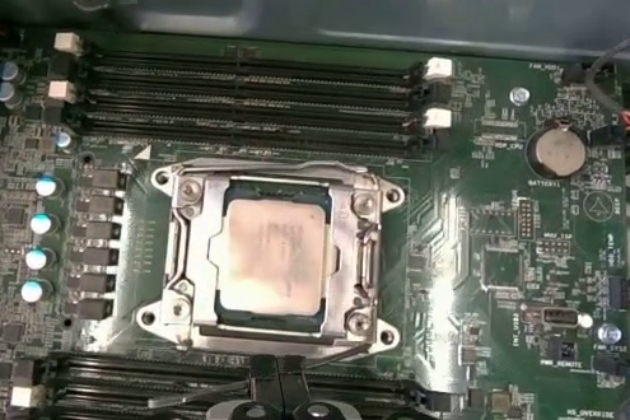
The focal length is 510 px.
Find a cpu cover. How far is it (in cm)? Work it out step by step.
Pixel: (201, 243)
Opposite edges: (167, 256), (380, 262)
Size in pixels = √((380 - 167)² + (262 - 256)²) = 213 px
True size ≈ 8.3 cm
Distance = focal length × true size / size in pixels = 510 × 8.3 / 213 = 19.9 cm
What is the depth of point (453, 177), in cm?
20.6
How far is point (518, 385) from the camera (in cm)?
19.4
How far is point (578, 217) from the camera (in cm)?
20.4
